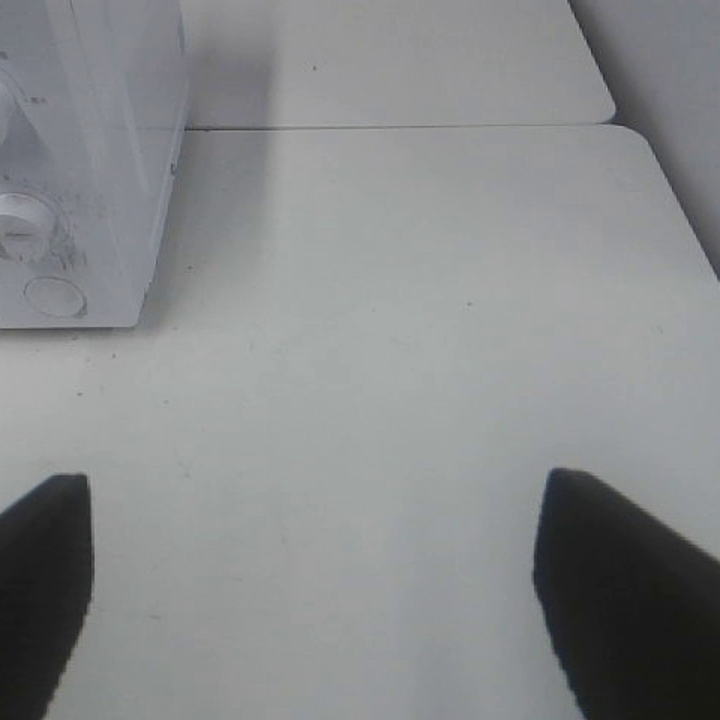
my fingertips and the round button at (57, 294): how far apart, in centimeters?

38.0 cm.

